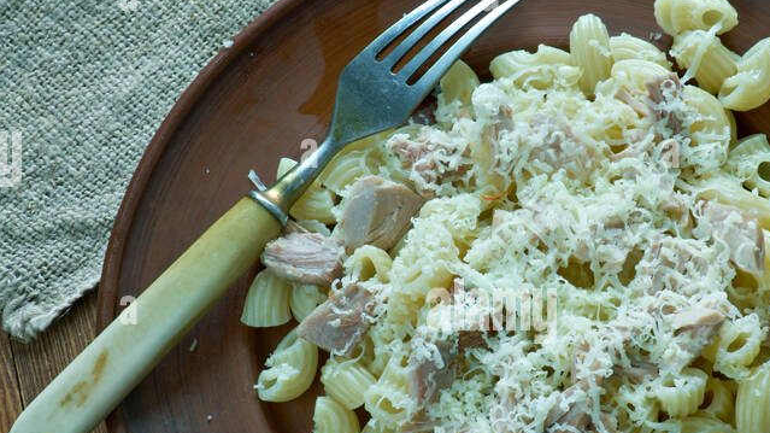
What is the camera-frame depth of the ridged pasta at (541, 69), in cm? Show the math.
Edge pixels: (491, 75), (580, 68)
Physical span across the view ≈ 2.4 cm
Span in pixels = sqrt((580 - 491)^2 + (75 - 68)^2) = 89 px
Focal length ≈ 2060 px
Distance from the camera = focal length * physical span / span in pixels = 2060 * 2.4 / 89 = 55.6 cm
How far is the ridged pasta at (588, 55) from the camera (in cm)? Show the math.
Edge pixels: (579, 17), (592, 97)
Physical span across the view ≈ 2.2 cm
Span in pixels = sqrt((592 - 579)^2 + (97 - 17)^2) = 81 px
Distance from the camera = focal length * physical span / span in pixels = 2060 * 2.2 / 81 = 56.0 cm
